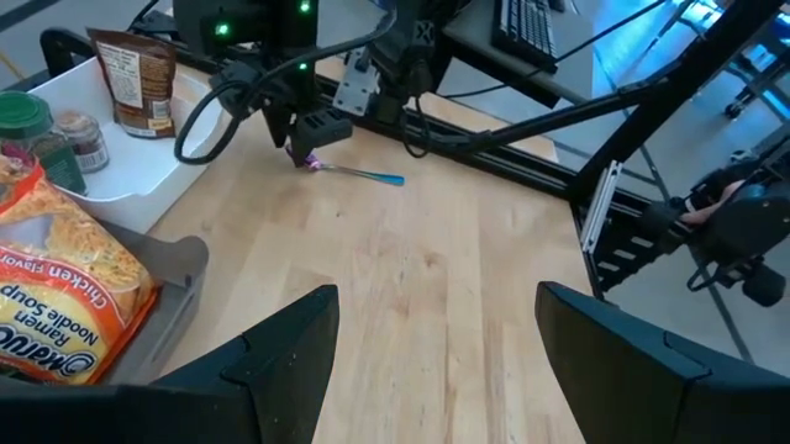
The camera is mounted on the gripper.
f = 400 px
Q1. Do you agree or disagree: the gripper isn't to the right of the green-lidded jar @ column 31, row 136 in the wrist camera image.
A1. disagree

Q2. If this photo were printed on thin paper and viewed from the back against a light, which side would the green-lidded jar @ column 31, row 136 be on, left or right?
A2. right

